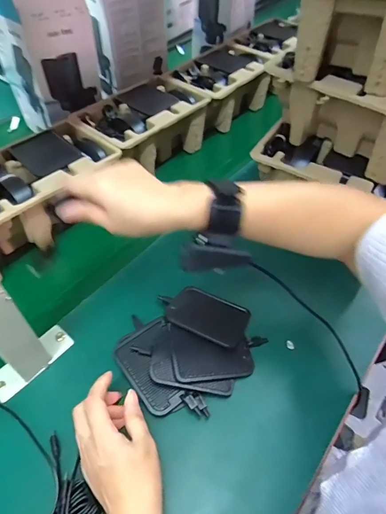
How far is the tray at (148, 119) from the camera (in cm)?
67.5
